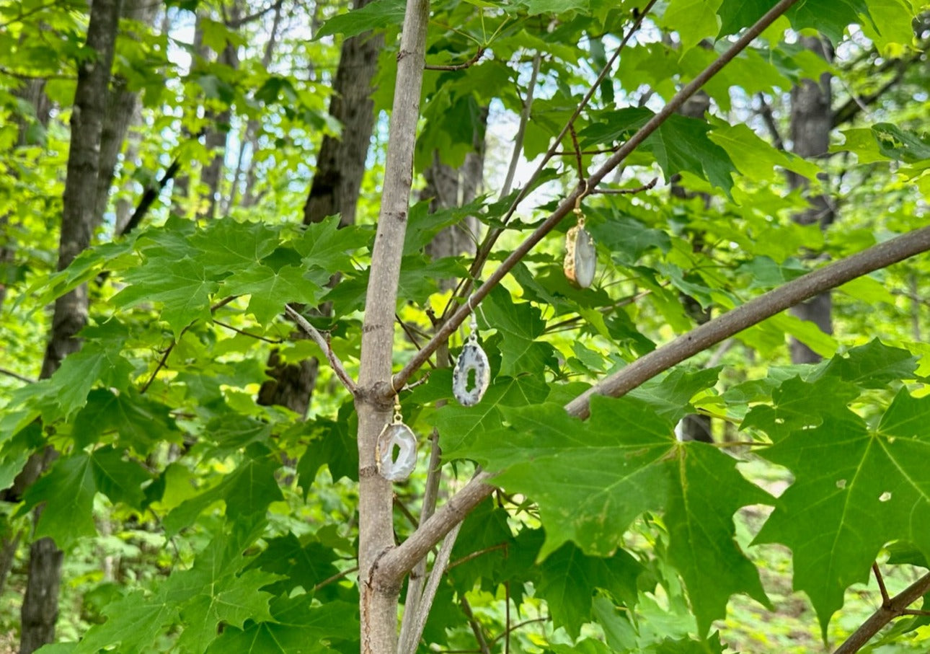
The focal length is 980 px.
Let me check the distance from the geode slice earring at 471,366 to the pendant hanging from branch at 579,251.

Estimated: 84 mm.

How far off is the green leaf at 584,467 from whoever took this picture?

The camera is 398 mm from the green leaf at 584,467.

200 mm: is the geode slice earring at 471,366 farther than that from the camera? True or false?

True.

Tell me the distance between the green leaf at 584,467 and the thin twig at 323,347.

198 mm

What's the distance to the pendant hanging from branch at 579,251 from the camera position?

Its depth is about 518 mm.

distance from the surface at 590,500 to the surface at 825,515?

I get 99 mm.

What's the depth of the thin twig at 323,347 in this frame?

Somewhere near 543 mm.

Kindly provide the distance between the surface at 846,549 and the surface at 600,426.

About 109 mm, straight-line.

